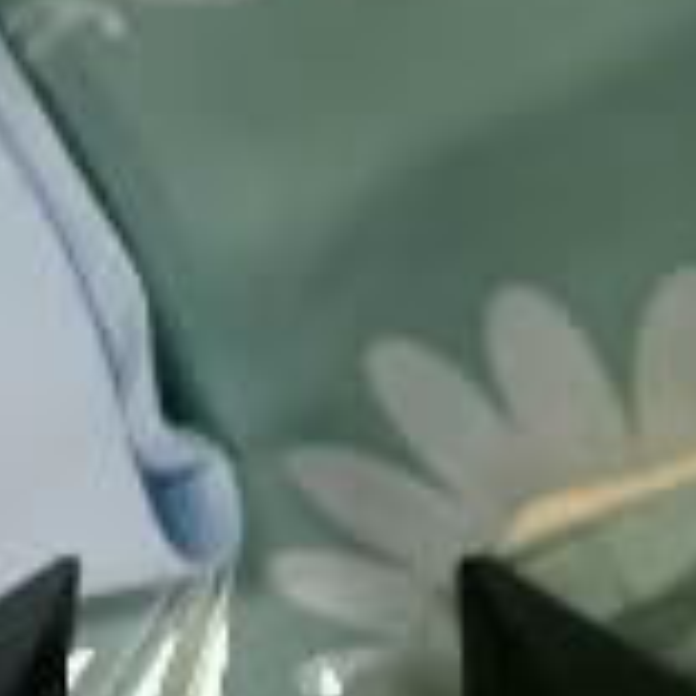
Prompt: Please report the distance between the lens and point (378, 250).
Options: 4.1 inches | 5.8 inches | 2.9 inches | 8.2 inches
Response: 8.2 inches

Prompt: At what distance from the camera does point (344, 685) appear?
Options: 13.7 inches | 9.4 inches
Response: 9.4 inches

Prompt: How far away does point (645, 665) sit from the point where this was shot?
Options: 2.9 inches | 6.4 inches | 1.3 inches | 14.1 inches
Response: 6.4 inches

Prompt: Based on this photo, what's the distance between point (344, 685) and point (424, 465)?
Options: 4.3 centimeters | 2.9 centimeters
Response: 4.3 centimeters

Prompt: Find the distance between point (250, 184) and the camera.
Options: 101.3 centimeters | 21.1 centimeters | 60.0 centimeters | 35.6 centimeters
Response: 21.1 centimeters

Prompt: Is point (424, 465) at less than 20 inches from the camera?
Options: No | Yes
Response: Yes

